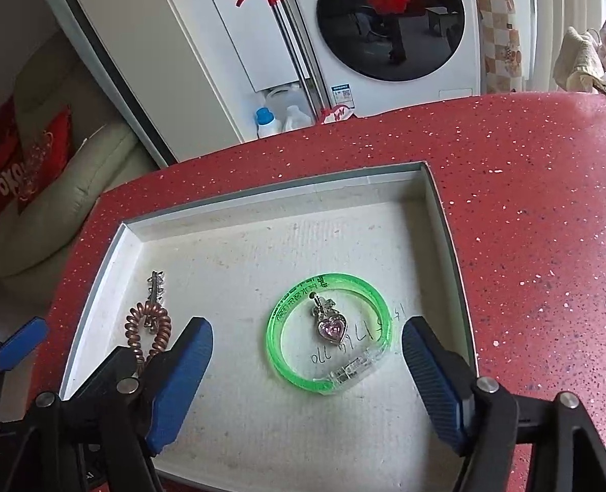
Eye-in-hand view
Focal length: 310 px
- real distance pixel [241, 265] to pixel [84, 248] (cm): 28.1
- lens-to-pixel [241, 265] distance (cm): 24.5
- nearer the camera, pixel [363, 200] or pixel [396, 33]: pixel [363, 200]
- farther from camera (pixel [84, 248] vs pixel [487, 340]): pixel [84, 248]
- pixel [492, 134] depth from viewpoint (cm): 25.1
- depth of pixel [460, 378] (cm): 7.3
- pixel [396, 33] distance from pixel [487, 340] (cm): 104.0
